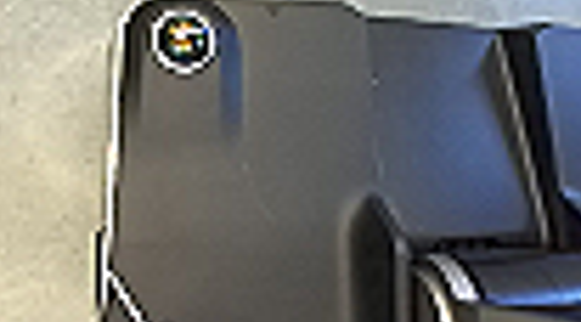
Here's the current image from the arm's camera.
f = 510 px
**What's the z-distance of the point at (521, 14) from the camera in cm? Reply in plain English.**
Approximately 89.5 cm.

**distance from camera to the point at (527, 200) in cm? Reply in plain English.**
Estimated at 51.8 cm.

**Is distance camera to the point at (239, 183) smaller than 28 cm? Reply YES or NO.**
NO.

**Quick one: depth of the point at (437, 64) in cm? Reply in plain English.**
55.0 cm from the camera.

